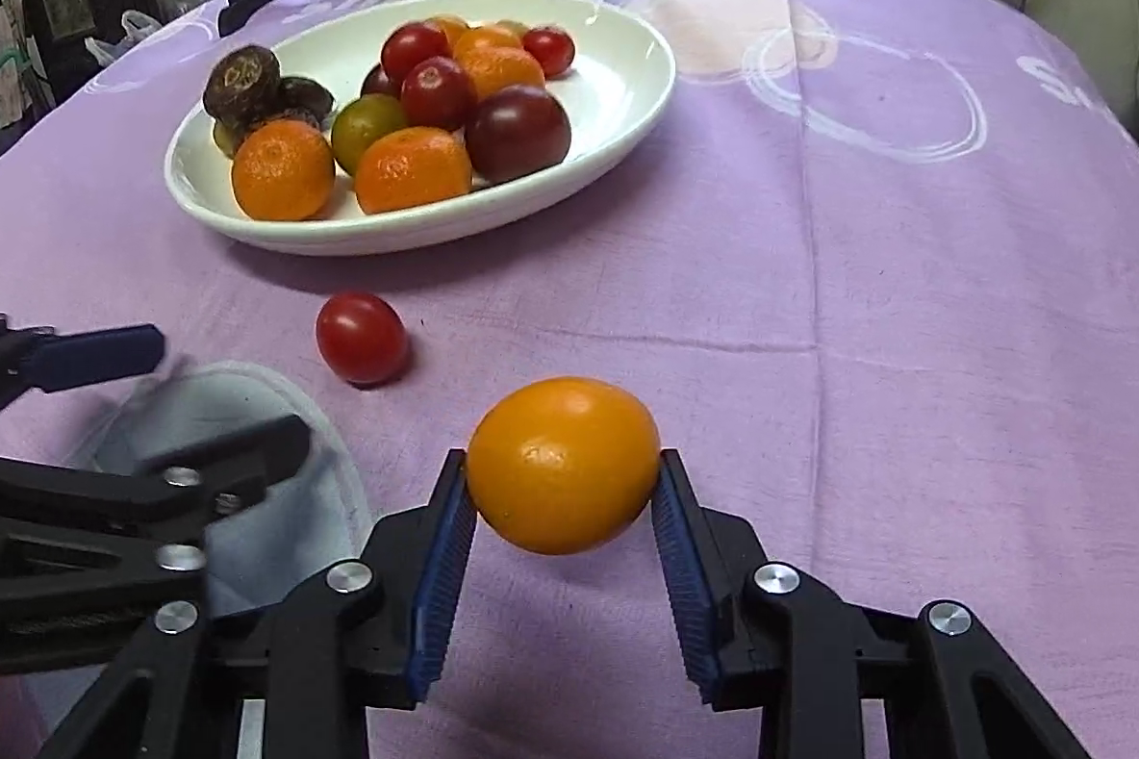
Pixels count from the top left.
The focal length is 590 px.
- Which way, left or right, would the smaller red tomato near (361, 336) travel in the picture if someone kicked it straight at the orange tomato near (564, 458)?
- right
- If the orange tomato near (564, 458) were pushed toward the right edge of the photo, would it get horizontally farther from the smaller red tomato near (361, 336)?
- yes
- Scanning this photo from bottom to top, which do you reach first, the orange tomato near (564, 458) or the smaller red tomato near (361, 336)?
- the orange tomato
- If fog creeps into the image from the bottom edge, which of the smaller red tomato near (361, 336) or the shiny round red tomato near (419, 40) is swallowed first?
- the smaller red tomato
